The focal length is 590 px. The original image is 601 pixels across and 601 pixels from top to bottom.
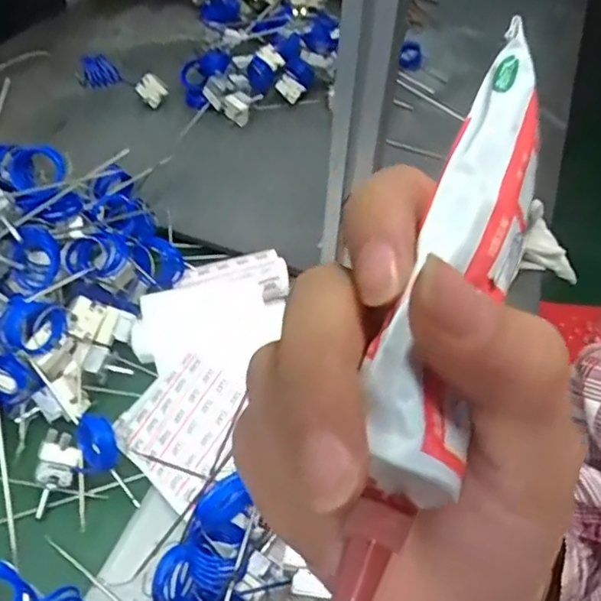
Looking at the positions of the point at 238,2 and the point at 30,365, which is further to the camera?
the point at 238,2

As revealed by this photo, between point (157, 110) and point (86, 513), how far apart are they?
565 millimetres

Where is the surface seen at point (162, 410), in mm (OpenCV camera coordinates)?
(-116, 92, 500)

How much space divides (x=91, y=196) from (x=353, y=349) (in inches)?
23.27

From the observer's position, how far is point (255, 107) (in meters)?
0.827

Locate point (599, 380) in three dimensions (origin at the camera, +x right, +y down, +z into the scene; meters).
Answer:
(0.129, 0.035, 0.257)

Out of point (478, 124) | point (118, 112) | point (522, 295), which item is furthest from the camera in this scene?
point (118, 112)

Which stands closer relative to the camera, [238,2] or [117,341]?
[117,341]

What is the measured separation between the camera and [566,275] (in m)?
0.666

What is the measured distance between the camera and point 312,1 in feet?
3.383

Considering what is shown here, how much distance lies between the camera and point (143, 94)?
0.825m

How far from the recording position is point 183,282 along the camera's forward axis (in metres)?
0.591

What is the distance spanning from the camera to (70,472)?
18.43 inches

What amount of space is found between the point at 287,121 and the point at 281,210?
13.7 centimetres

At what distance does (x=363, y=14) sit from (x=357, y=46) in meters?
0.024

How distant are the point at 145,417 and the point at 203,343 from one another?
0.257 ft

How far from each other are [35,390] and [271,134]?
0.479 m

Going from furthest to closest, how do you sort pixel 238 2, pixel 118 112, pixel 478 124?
pixel 238 2, pixel 118 112, pixel 478 124

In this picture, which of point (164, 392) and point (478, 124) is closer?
point (478, 124)

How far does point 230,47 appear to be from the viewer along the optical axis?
92.0 centimetres

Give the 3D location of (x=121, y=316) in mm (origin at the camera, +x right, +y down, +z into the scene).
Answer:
(-171, 15, 571)

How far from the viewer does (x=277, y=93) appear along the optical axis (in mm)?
848

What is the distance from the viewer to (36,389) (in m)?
0.503
